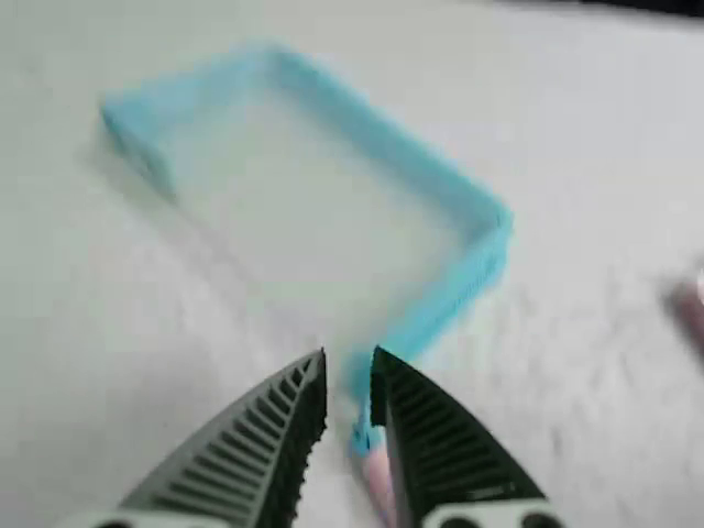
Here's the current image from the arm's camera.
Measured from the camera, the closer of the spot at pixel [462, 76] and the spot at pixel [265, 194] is the spot at pixel [265, 194].
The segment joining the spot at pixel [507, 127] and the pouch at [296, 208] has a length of 15 cm.
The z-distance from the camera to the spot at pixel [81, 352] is 23 cm.
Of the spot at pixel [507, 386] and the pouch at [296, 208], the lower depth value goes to the spot at pixel [507, 386].
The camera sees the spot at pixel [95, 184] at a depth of 29 cm.
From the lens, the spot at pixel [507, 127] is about 32 cm away.
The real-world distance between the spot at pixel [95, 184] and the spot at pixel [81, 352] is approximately 11 cm.
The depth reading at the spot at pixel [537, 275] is 26 cm.
